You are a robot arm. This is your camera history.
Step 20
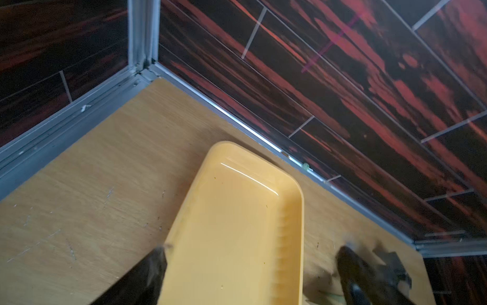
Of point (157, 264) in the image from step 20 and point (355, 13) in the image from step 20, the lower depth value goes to point (157, 264) in the image from step 20.
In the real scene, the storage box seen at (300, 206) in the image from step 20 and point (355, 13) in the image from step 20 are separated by three hundred sixty-two millimetres, point to point.
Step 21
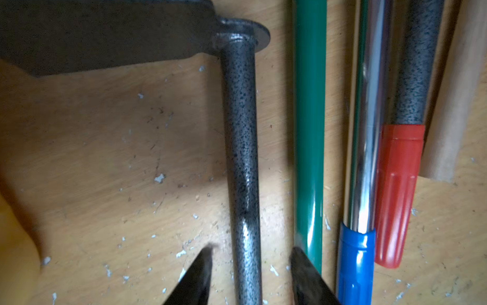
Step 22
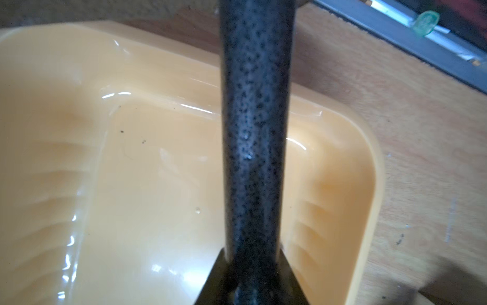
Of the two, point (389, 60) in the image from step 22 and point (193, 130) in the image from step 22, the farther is point (389, 60) in the image from step 22.
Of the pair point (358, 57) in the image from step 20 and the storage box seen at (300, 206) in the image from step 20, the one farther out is the storage box seen at (300, 206) in the image from step 20.
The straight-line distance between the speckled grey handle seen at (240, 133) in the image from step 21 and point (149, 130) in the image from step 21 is sixty-eight millimetres.
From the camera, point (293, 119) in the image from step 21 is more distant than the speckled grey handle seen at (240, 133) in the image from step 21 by twenty millimetres.
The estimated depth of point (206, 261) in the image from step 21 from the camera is eighty-three millimetres.
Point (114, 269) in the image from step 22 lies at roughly one hundred sixty-five millimetres from the camera.
